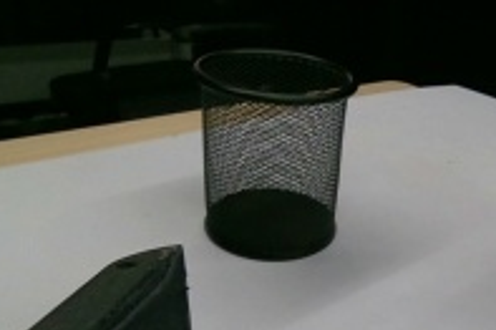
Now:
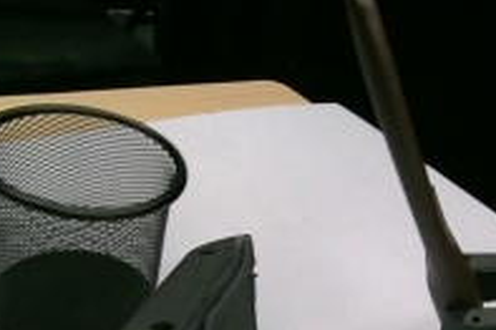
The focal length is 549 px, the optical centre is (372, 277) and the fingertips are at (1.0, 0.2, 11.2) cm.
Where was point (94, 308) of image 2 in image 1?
[289, 221]
